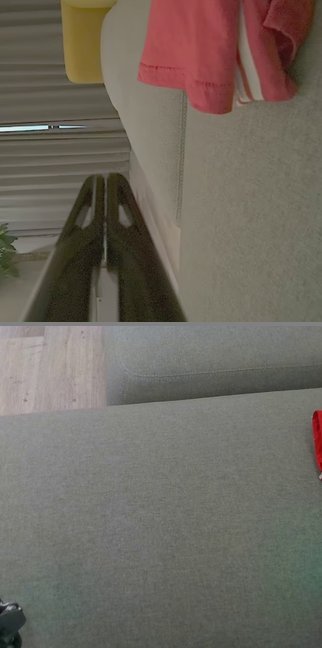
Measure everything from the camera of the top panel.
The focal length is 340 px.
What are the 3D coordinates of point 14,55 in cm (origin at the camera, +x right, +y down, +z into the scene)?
(-153.8, -111.3, 334.5)

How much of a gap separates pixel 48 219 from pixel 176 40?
4189mm

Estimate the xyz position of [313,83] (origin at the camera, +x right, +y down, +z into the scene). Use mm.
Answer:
(74, -38, 180)

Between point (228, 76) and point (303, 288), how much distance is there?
4.72 inches

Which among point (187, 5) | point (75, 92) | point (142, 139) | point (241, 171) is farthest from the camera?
point (75, 92)

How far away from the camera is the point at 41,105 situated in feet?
11.754

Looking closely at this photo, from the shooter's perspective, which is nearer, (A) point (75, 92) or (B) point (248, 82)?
(B) point (248, 82)

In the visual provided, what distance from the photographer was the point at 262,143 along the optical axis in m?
0.226

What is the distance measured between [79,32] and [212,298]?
2.605 m

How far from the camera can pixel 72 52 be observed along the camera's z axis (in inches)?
103.42

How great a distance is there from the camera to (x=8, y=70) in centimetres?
338.2

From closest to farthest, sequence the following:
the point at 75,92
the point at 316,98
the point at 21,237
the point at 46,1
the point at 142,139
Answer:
the point at 316,98 < the point at 142,139 < the point at 46,1 < the point at 75,92 < the point at 21,237

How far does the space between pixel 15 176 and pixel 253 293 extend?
3.984m

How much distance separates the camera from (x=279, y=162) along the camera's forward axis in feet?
0.681

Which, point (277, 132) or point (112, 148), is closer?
point (277, 132)

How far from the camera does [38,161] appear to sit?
380.0cm

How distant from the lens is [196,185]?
0.360 metres

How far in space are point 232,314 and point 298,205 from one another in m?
0.126

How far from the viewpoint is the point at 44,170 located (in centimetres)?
385.7

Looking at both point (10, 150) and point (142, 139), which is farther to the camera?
point (10, 150)

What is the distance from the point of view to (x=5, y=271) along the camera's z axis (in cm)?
327.9

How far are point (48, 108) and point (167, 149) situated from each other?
3.279 m

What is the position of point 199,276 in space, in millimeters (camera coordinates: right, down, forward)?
(37, 115, 349)
